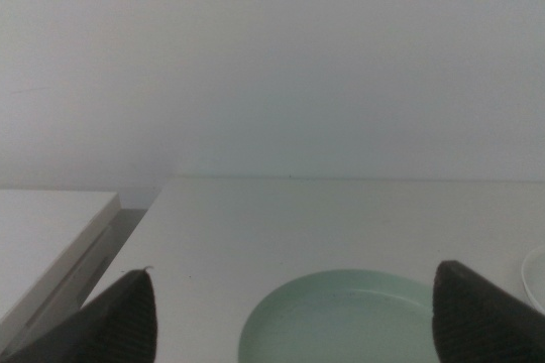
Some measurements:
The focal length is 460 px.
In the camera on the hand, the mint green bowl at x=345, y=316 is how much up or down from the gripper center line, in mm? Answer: 172 mm down
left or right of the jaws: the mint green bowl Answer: right
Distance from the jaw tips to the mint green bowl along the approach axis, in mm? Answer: 220 mm
